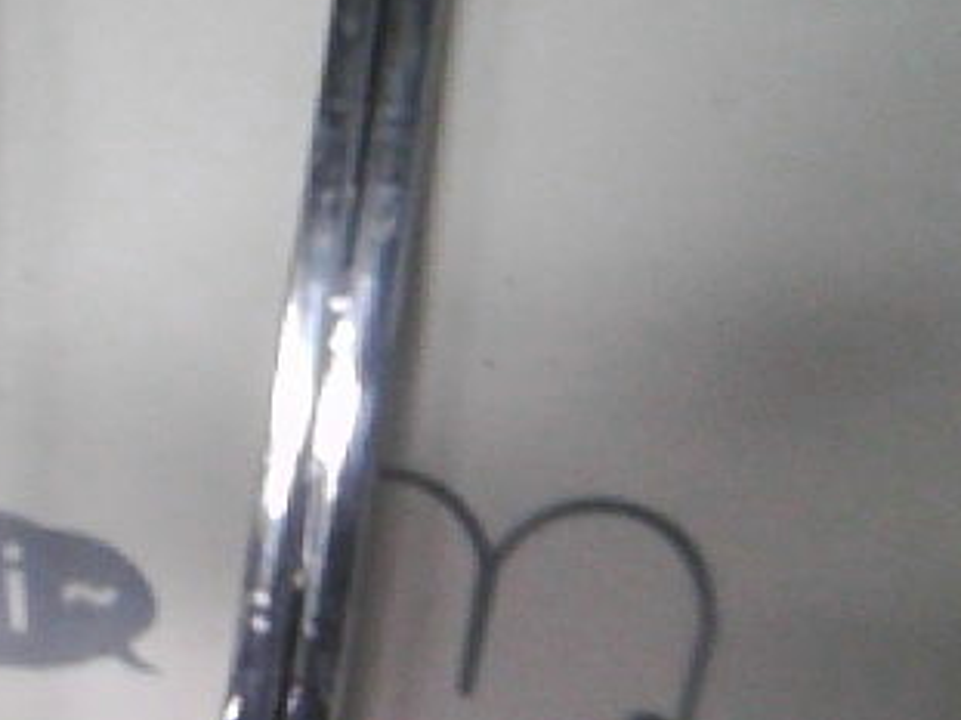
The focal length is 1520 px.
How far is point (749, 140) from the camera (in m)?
0.139
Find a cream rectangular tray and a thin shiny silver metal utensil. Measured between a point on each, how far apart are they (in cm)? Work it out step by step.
Cream rectangular tray: pixel (857, 276), depth: about 14.1 cm
Thin shiny silver metal utensil: pixel (381, 50), depth: about 14.2 cm
Difference across the image: about 4.9 cm
Depth difference = 14.2 - 14.1 = 0.1 cm
Distance = sqrt(difference across the image^2 + depth difference^2) = sqrt(4.9^2 + 0.1^2) = 4.9 cm
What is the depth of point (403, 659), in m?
0.163
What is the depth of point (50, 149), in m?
0.153
